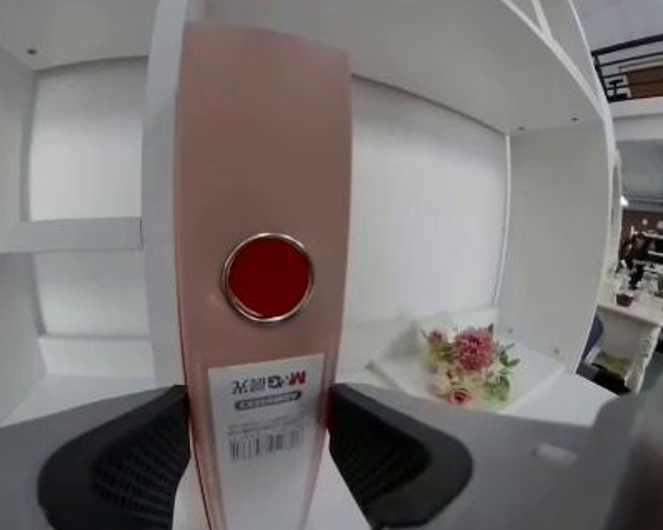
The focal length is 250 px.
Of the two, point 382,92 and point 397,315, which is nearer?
point 382,92

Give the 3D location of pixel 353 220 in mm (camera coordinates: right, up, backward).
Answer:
(37, 71, -414)

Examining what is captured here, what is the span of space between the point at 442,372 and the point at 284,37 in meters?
0.433

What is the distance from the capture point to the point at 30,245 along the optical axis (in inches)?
2.34

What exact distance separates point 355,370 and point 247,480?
0.379m

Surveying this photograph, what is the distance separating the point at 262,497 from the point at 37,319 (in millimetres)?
417

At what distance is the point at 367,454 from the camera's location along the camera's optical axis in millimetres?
70

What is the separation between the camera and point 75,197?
22.2cm

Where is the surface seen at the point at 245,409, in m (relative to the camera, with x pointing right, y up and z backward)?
(-0.027, -0.050, -0.076)

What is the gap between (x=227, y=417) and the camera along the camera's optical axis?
7.3cm

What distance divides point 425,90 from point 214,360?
20.83 inches

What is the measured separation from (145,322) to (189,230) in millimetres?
338

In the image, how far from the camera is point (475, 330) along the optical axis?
0.385 metres

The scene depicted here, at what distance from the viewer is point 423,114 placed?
448mm

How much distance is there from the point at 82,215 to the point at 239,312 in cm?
35.5

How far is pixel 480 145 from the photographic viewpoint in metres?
0.531

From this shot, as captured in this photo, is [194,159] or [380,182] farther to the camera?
[380,182]

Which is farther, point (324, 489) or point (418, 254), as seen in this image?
point (418, 254)

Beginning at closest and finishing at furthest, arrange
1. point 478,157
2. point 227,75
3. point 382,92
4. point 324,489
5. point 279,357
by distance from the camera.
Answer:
point 227,75 → point 279,357 → point 324,489 → point 382,92 → point 478,157

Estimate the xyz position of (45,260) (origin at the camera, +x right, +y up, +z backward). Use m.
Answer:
(-0.400, 0.006, -0.212)

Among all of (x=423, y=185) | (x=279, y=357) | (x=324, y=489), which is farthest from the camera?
(x=423, y=185)

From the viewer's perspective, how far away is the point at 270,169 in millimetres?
68

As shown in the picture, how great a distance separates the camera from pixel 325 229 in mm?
79
